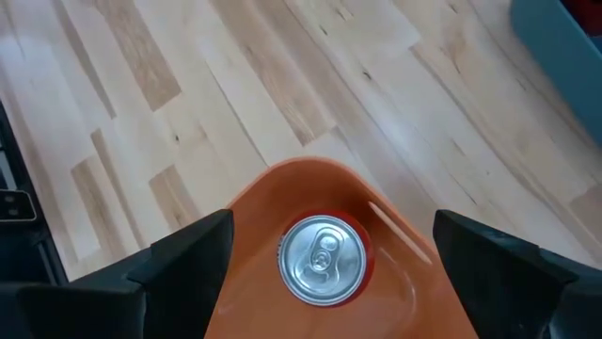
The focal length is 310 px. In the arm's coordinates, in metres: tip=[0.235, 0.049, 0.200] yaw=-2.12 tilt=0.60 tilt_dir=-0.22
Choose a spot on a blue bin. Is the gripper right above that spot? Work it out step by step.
Blue bin: pixel (567, 55)
Spot straight below the gripper: (353, 229)
Error right in the image: about 0.180 m
Error up in the image: about 0.147 m
Image right, in the arm's axes = (cos(yaw), sin(yaw)) = (cos(-2.12), sin(-2.12)) = (-0.522, -0.853)
Image up, in the arm's axes = (-sin(yaw), cos(yaw)) = (0.853, -0.522)
Move = error right * image right + error up * image up = 0.180 * (-0.522, -0.853) + 0.147 * (0.853, -0.522) = (0.031, -0.230) m
New position = tip + move = (0.235, 0.049) + (0.031, -0.230) = (0.266, -0.181) m
Distance to move = sqrt(0.031^2 + (-0.230)^2) = 0.232 m
Lined up (within 0.02 m)? 0.232 >= 0.02, so no
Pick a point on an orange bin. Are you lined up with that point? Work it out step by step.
Orange bin: pixel (406, 306)
Spot straight below the gripper: (353, 229)
Error right in the image: about 0.040 m
Error up in the image: about -0.069 m
Image right, in the arm's axes = (cos(yaw), sin(yaw)) = (cos(-2.12), sin(-2.12)) = (-0.522, -0.853)
Image up, in the arm's axes = (-sin(yaw), cos(yaw)) = (0.853, -0.522)
Move = error right * image right + error up * image up = 0.040 * (-0.522, -0.853) + (-0.069) * (0.853, -0.522) = (-0.080, 0.002) m
New position = tip + move = (0.235, 0.049) + (-0.080, 0.002) = (0.155, 0.051) m
Distance to move = sqrt((-0.080)^2 + 0.002^2) = 0.080 m
Lined up (within 0.02 m)? 0.080 >= 0.02, so no
